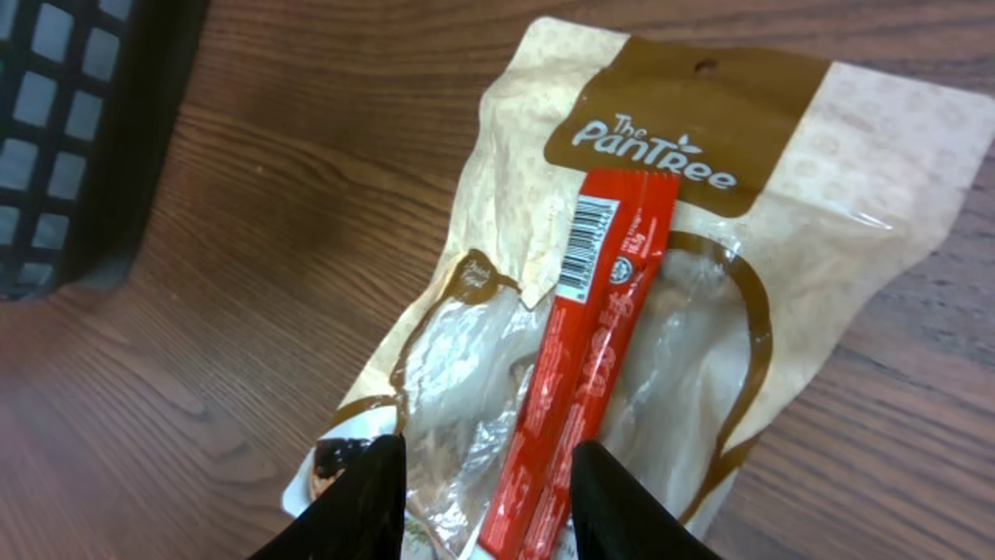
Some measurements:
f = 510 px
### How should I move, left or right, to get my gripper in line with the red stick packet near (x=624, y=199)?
Pretty sure it's right.

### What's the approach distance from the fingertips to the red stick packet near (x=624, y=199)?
Roughly 7.3 centimetres.

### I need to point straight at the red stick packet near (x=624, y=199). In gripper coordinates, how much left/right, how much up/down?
Move the gripper 3.8 centimetres right and 3.0 centimetres up.

